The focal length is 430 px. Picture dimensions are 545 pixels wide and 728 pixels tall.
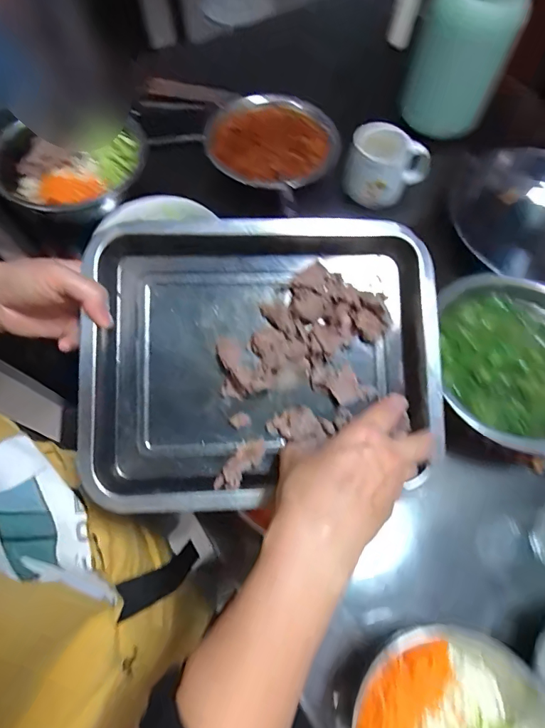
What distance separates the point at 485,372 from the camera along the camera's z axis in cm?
52.2

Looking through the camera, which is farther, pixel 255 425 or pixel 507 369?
pixel 507 369

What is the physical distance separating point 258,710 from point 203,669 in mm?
34

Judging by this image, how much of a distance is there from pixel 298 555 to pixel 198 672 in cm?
7.8

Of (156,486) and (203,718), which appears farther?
(156,486)

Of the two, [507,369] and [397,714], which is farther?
[507,369]

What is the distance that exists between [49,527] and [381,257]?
0.358m

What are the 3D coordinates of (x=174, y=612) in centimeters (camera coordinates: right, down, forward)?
(-11.1, 28.1, 48.7)

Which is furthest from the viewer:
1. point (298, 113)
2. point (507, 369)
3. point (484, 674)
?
point (298, 113)

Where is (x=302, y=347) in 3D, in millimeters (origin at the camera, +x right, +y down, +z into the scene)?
(26, -15, 376)

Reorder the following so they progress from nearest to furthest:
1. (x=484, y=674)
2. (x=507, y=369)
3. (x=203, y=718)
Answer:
(x=203, y=718) → (x=484, y=674) → (x=507, y=369)

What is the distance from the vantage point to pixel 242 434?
1.228ft

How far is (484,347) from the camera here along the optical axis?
531 mm

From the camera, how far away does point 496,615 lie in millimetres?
500

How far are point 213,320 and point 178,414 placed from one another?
87 mm

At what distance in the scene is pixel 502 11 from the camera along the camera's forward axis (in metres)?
0.586

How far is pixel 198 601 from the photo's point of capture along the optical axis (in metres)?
0.547

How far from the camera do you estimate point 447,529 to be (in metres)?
0.592

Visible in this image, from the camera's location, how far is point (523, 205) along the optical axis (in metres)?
0.707

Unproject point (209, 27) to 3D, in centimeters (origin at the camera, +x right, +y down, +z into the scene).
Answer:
(-31.8, -169.5, 216.8)

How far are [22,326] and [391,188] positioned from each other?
526mm

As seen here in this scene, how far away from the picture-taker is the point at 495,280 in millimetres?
556
